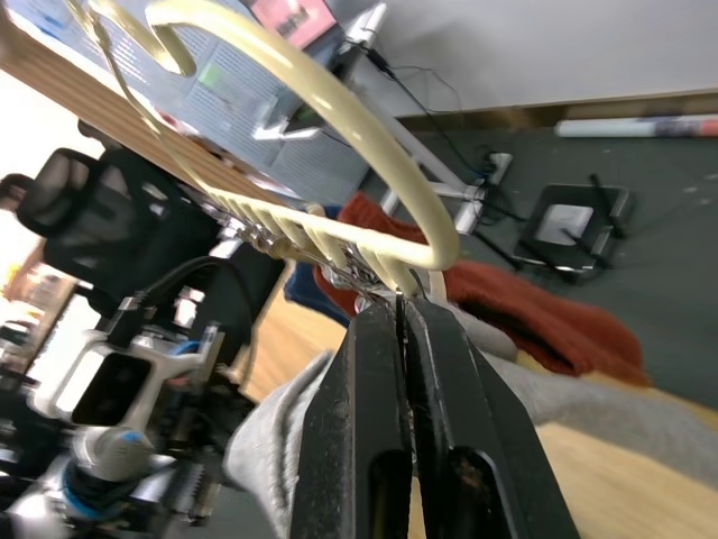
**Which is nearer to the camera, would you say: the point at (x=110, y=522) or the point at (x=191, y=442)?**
point at (x=191, y=442)

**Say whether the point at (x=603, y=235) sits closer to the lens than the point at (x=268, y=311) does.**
Nope

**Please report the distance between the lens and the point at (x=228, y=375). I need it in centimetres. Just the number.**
27.7

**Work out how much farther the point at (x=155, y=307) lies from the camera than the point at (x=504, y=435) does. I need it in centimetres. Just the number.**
19.8

